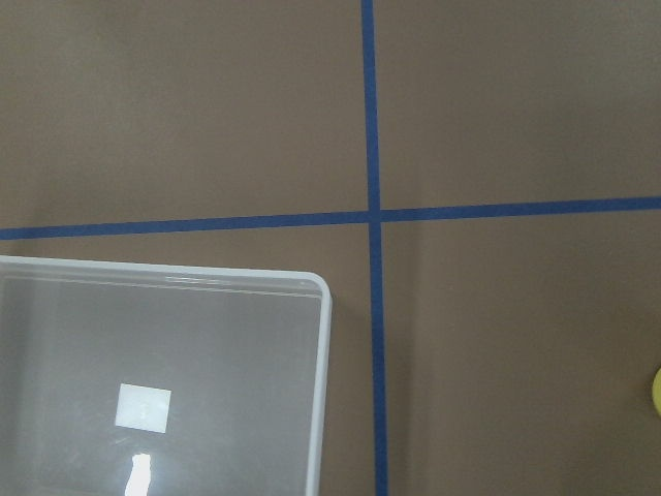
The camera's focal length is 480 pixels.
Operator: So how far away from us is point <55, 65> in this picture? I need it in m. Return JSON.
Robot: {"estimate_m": 0.442}
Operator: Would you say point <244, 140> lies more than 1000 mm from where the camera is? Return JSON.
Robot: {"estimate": false}
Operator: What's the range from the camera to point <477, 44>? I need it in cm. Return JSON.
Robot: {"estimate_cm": 39.9}
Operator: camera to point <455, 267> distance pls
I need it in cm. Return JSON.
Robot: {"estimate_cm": 38.7}
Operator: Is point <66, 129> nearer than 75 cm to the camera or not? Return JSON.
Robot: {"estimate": true}
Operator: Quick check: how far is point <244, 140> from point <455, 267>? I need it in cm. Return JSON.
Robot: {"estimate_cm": 20.9}
